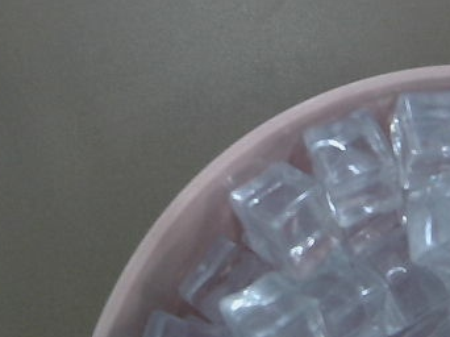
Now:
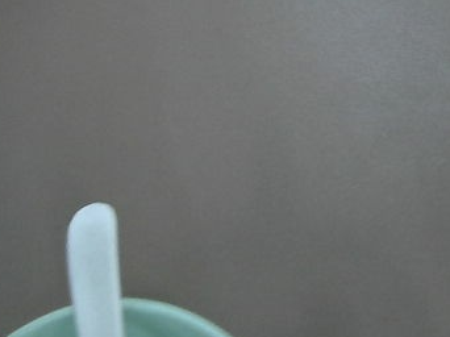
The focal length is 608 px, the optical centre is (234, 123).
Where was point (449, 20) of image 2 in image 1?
out of view
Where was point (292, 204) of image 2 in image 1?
out of view
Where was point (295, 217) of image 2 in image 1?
out of view
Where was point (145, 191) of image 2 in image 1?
out of view
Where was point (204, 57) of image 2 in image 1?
out of view
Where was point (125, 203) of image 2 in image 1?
out of view
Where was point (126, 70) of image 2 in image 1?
out of view
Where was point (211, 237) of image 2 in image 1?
out of view
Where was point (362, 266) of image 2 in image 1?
out of view
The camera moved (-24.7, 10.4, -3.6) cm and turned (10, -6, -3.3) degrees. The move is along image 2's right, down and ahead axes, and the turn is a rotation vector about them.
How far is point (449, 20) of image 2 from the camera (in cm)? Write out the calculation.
Same point in image 1: out of view, so can't triangulate
Depth by eye: about 31.7 cm
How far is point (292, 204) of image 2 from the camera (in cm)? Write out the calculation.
Same point in image 1: out of view, so can't triangulate
Depth by eye: about 28.0 cm
